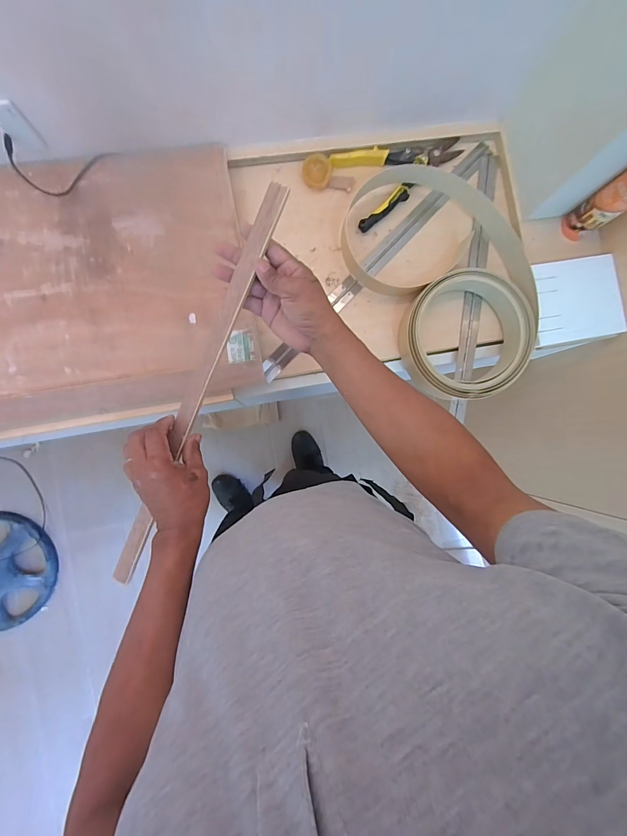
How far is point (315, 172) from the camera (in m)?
0.627
